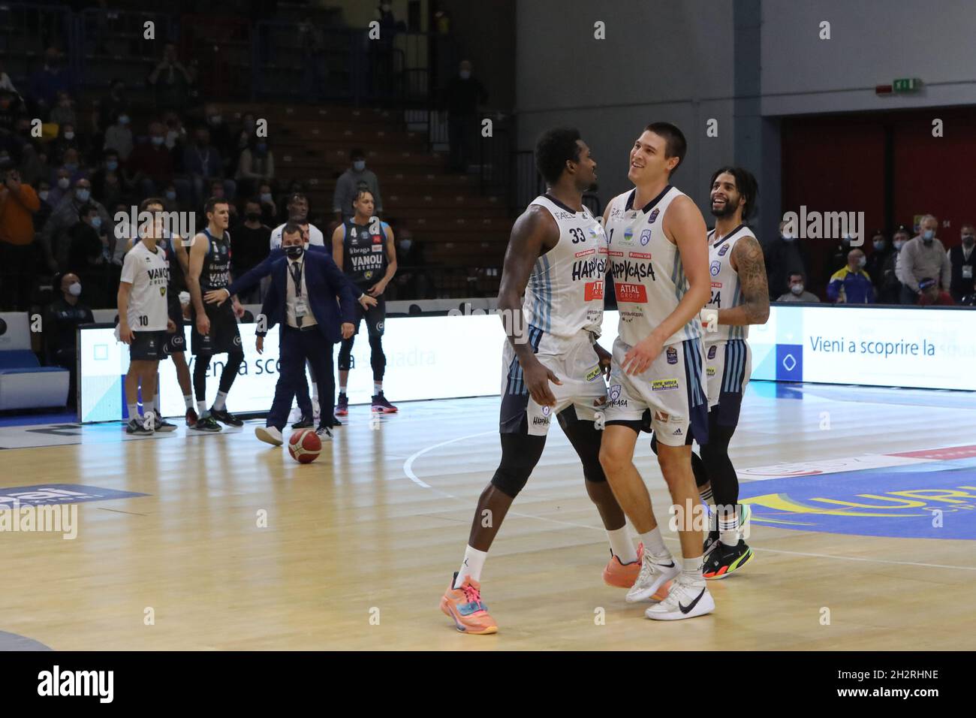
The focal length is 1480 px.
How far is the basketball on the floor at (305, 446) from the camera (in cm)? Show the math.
Edge pixels: (305, 428), (305, 464)
Real size ≈ 27.5 cm
Size in pixels = 464 - 428 = 36 px
Distance from the camera = focal length · real size / size in pixels = 1480 · 27.5 / 36 = 1130.6 cm
